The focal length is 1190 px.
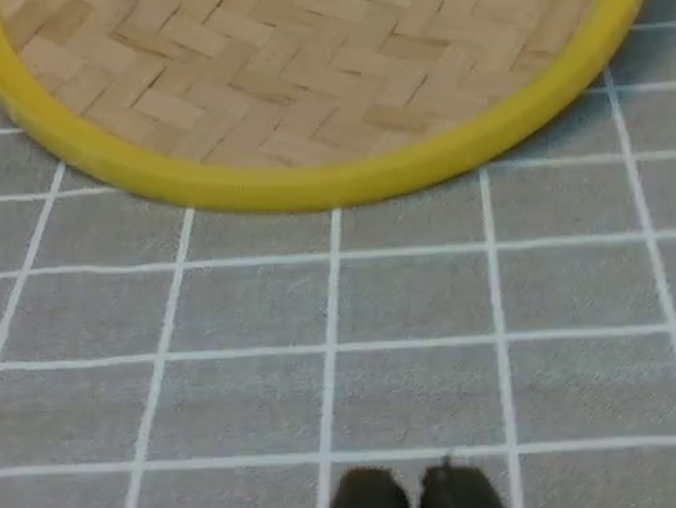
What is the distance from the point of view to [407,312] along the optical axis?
0.34 meters

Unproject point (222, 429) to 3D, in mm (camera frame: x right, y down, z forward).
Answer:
(-30, 46, 311)

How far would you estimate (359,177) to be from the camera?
1.215ft

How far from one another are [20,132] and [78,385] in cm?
13.2

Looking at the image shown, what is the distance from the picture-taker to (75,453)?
1.017 feet

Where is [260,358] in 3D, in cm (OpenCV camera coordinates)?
(-2.1, 2.9, 33.0)

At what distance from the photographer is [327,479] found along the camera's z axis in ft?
0.97

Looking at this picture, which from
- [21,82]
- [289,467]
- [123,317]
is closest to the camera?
[289,467]

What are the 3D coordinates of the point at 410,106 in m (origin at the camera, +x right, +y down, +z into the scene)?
(0.024, -0.049, 0.397)

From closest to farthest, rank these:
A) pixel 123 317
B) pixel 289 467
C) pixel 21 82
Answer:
pixel 289 467, pixel 123 317, pixel 21 82

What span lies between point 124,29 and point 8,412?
16.9 cm

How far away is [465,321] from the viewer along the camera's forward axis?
0.33 metres

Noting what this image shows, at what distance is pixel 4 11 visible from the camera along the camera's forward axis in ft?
1.45

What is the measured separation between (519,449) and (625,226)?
92 mm

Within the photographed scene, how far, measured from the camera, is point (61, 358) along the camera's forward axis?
337mm

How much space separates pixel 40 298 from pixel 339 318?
0.09m

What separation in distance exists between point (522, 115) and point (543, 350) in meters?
0.09

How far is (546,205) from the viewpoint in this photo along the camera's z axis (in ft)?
1.20

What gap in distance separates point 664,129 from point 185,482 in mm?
197

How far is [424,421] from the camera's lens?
307 millimetres

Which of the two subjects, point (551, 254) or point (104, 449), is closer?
point (104, 449)

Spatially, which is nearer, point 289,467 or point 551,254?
point 289,467

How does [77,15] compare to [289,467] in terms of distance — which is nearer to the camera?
[289,467]
